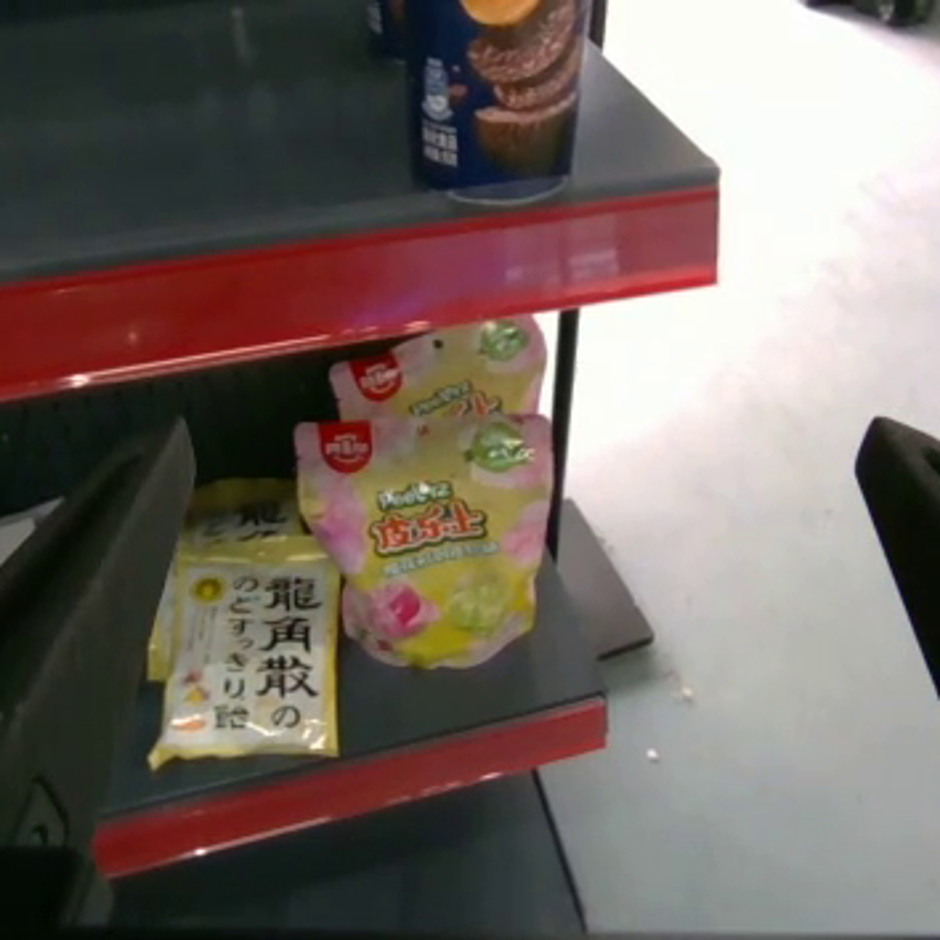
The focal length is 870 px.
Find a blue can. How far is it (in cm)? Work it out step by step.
Location: (495, 51)
Opposite edges: (410, 100), (577, 100)
Size in the image = 577 - 410 = 167 px
Real size ≈ 6.2 cm
Distance from the camera = focal length · real size / size in the image = 870 · 6.2 / 167 = 32.3 cm
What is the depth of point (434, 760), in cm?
65.0
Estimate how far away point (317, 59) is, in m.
0.44
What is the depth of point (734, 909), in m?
1.03
